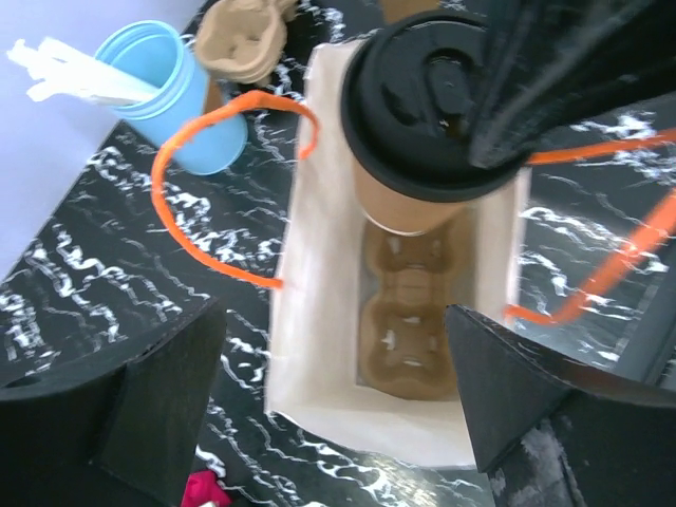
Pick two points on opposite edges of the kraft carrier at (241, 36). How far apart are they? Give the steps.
Physical size ≈ 11.5 cm
Edges: (198, 28), (284, 45)
Size in pixels = √((284 − 198)² + (45 − 28)²) = 88 px
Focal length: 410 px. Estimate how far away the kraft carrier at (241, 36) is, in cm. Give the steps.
Depth = focal length × physical size / size in pixels = 410 × 11.5 / 88 = 53.6 cm
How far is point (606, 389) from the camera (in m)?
0.07
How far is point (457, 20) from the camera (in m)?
0.17
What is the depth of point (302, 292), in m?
0.25
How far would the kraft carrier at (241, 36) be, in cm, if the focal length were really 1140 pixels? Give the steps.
Depth = focal length × physical size / size in pixels = 1140 × 11.5 / 88 = 149.0 cm
